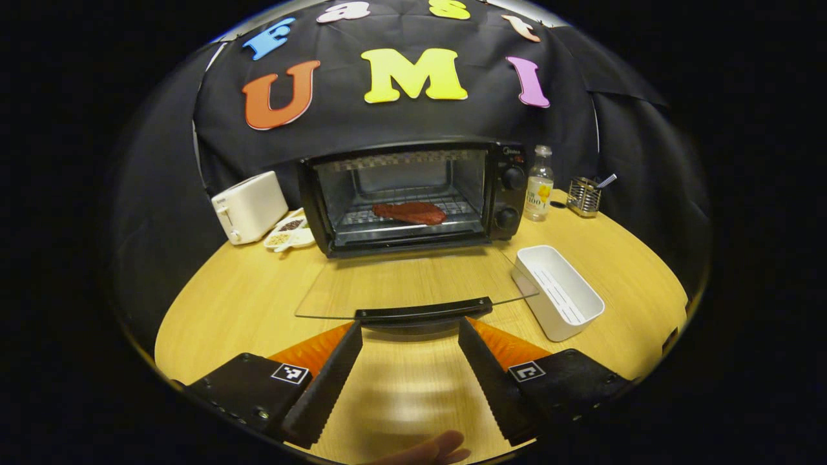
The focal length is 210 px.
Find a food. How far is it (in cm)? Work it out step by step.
Location: (415, 212)
Edges: (372, 208), (446, 215)
Size in pixels = √((446 − 372)² + (215 − 208)²) = 74 px
Physical size ≈ 12.8 cm
Distance = focal length × physical size ÷ size in pixels = 210 × 12.8 ÷ 74 = 36.3 cm
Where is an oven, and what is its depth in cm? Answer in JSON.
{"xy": [460, 176], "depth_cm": 40.7}
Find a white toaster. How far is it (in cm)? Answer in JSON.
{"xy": [251, 205], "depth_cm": 37.8}
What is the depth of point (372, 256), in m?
0.343
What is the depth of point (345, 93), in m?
0.471
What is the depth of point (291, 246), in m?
0.393
